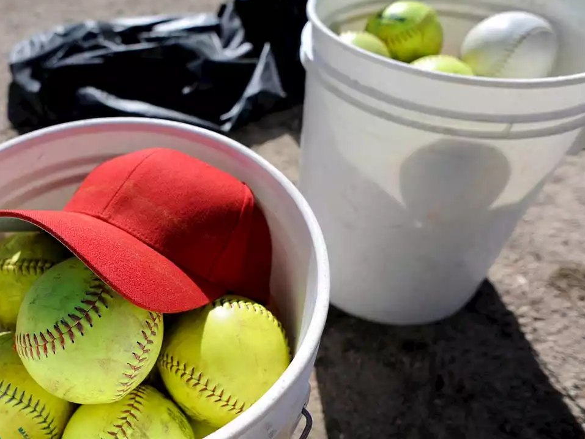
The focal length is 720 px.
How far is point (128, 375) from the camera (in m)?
0.456
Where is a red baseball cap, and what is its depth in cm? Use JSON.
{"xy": [160, 230], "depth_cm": 50.7}
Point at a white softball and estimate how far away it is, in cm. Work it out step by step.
Location: (511, 46)
Edges: (460, 48), (557, 45)
Size in the image = √((557 − 460)² + (48 − 45)²) = 97 px
True size ≈ 8.5 cm
Distance = focal length × true size ÷ size in the image = 720 × 8.5 ÷ 97 = 63.1 cm
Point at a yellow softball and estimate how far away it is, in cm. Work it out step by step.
Location: (85, 335)
Edges: (26, 294), (145, 378)
Size in the image = √((145 − 26)² + (378 − 294)²) = 146 px
True size ≈ 9.2 cm
Distance = focal length × true size ÷ size in the image = 720 × 9.2 ÷ 146 = 45.4 cm
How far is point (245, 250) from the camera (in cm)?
53.1
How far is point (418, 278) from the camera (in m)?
0.671
